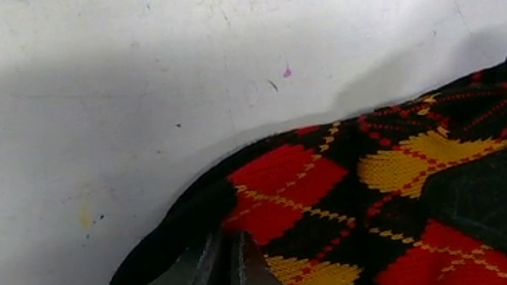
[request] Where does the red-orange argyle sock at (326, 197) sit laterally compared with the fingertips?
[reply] Estimate: 3 cm to the right.
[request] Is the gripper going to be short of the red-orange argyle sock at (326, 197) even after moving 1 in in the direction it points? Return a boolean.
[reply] False
